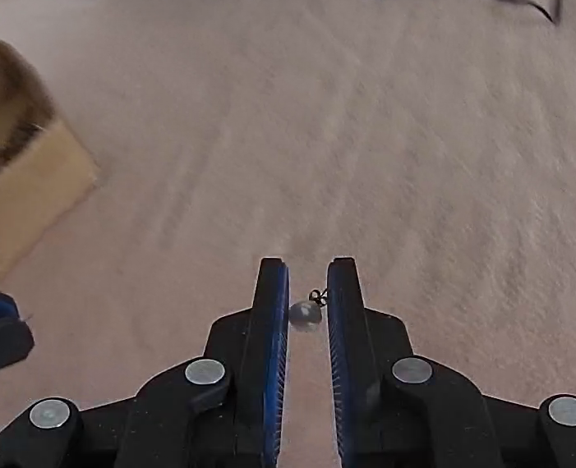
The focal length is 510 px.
Please tell me whether point (355, 192) or point (553, 263) is farther from the camera.
=> Point (355, 192), it's more distant.
is point (421, 137) more distant from the lens than point (387, 420)
=> yep
Say the depth of point (430, 80). Answer in cm. Round it.
=> 31cm or so.
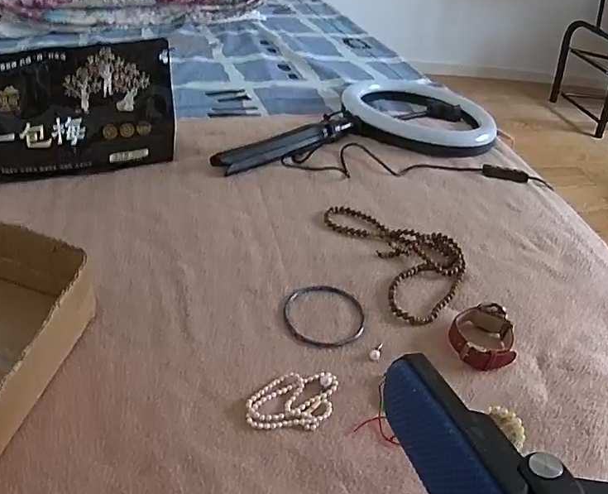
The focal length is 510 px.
Please tell me whether point (519, 467) or point (89, 150) is farther from the camera.
=> Point (89, 150), it's more distant.
is point (5, 194) more distant from the lens than point (10, 34)
=> nope
Say the depth of point (304, 446). Answer in cm. Round it.
=> 33cm or so.
